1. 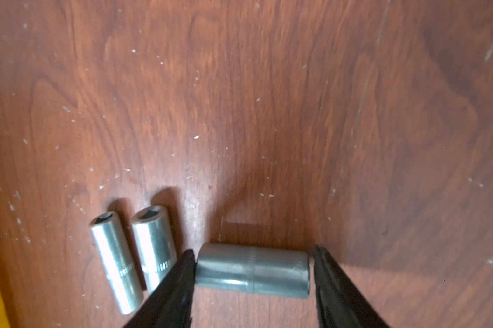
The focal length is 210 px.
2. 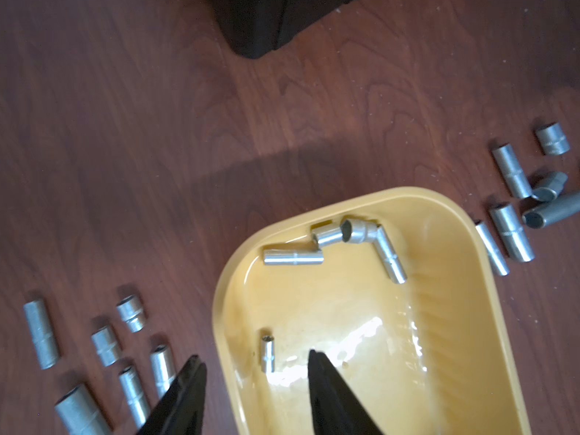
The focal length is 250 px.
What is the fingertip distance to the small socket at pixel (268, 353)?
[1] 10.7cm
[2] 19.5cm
1

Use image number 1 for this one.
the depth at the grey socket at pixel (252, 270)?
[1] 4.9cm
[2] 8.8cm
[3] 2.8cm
2

